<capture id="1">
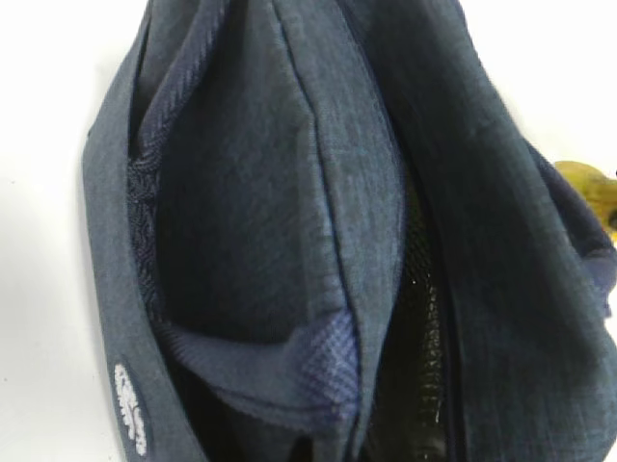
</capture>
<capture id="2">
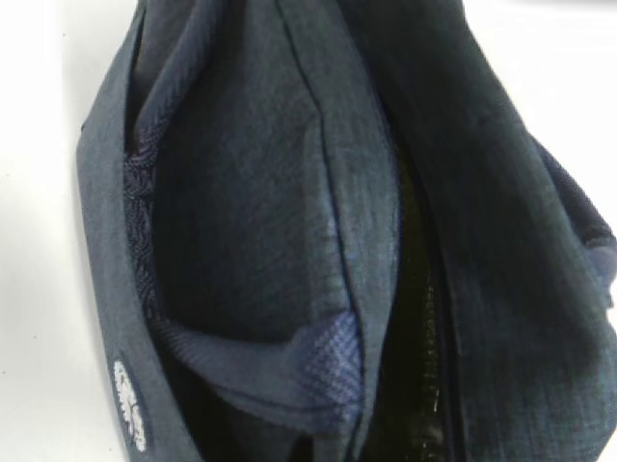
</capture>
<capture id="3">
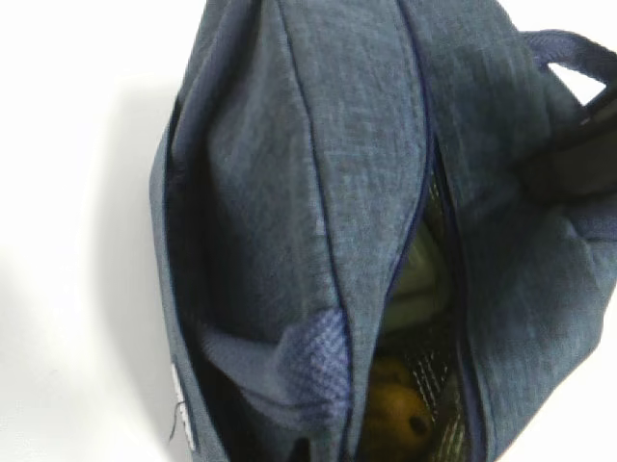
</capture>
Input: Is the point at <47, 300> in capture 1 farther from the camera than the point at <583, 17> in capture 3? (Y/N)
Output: N
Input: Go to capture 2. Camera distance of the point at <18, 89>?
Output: 248 mm
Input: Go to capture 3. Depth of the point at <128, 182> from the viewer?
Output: 270 mm
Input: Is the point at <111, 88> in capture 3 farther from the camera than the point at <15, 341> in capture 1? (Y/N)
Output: Y
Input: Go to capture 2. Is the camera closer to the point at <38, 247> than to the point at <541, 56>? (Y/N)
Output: Y
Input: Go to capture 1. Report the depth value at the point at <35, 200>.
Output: 244 mm
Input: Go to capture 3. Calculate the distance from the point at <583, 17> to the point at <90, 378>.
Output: 462 mm
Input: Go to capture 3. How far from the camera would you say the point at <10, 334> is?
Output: 239 mm
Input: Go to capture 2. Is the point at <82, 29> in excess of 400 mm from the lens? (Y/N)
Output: N
